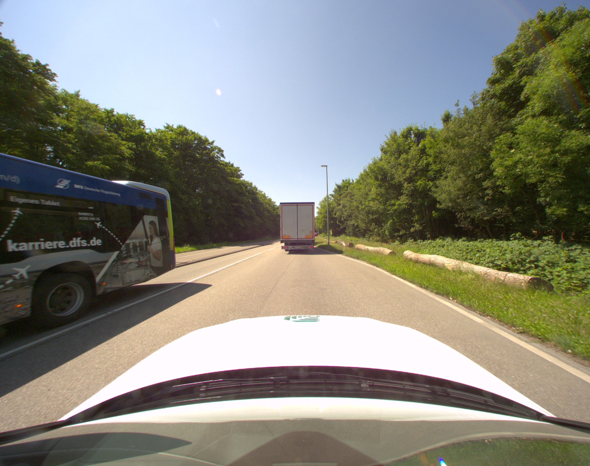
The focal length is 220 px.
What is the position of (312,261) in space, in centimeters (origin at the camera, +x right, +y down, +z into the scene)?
(70, 157, 1174)

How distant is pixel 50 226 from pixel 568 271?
11.4 m

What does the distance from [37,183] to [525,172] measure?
12.3 metres

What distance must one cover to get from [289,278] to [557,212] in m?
8.45

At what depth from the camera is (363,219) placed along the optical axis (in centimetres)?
2784

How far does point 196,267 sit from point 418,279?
1006 cm

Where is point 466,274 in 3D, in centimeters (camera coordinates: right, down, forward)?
(474, 121, 627)

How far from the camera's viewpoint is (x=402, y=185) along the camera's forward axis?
1911 centimetres

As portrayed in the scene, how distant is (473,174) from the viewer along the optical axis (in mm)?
11220

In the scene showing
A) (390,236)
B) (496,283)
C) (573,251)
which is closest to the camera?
(496,283)

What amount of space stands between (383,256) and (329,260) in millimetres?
2733

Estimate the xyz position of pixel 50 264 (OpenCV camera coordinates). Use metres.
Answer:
(-4.33, 0.57, 3.85)

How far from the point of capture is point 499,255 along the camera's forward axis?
707cm

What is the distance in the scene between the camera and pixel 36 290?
3.62m

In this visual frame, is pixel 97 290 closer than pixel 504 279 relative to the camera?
Yes

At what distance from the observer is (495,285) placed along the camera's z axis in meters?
5.26

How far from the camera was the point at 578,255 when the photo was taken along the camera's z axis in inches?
244

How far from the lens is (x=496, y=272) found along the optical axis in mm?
5823

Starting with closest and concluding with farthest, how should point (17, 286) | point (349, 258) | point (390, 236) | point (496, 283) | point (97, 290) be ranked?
point (17, 286) < point (97, 290) < point (496, 283) < point (349, 258) < point (390, 236)

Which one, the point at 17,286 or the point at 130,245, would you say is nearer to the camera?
the point at 17,286

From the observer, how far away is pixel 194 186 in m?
35.1

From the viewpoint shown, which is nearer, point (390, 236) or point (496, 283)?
point (496, 283)

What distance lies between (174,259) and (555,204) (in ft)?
40.1
